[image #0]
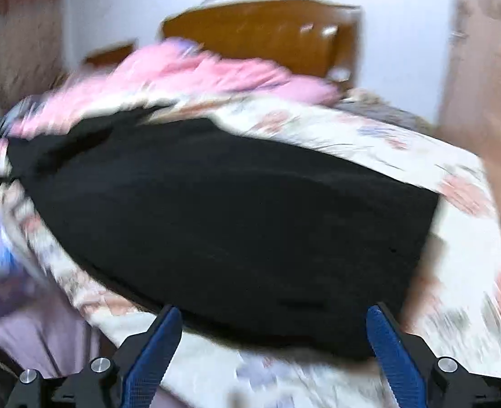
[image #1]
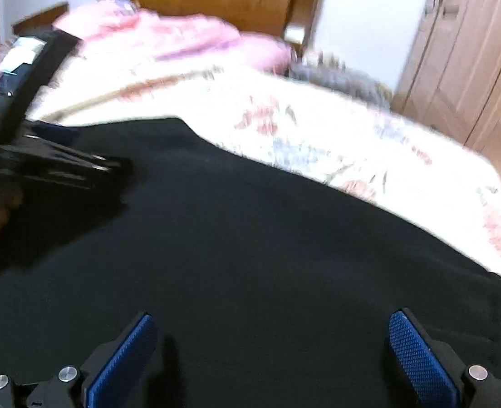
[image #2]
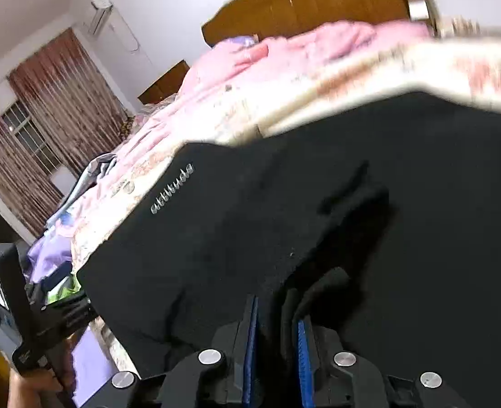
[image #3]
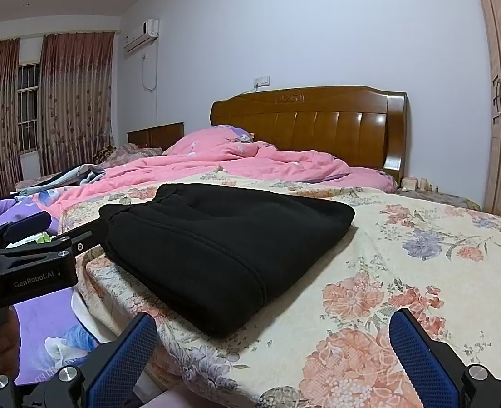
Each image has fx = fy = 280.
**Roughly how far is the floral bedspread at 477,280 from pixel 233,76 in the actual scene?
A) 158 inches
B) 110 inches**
B)

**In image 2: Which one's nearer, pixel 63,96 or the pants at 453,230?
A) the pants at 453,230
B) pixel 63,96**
A)

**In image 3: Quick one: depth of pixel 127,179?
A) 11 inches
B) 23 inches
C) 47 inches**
C)

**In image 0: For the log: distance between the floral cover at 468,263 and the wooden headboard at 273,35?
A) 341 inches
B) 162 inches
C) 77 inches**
C)

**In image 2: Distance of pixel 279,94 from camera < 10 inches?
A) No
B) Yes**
A)

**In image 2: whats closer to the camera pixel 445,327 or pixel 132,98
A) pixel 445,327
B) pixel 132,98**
A)

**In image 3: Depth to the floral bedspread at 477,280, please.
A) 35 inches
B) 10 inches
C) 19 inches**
B)

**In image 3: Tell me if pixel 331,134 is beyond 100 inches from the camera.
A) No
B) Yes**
A)

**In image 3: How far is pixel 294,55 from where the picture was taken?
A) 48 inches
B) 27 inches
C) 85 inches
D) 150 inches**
C)

